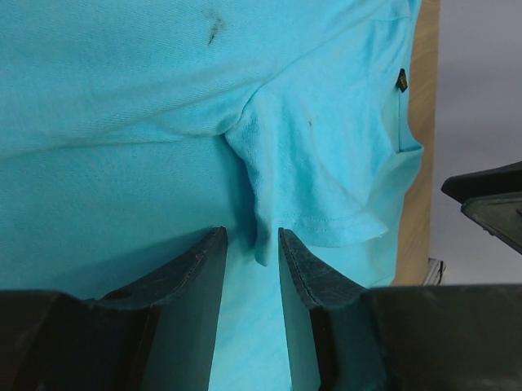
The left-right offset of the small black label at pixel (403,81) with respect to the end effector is 0.131 meters right.
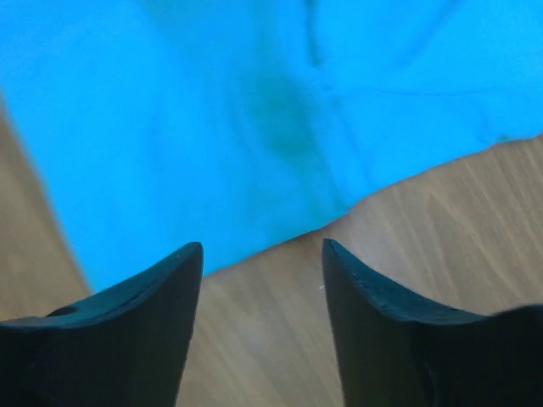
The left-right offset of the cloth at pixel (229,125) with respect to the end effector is 0.021 meters left.
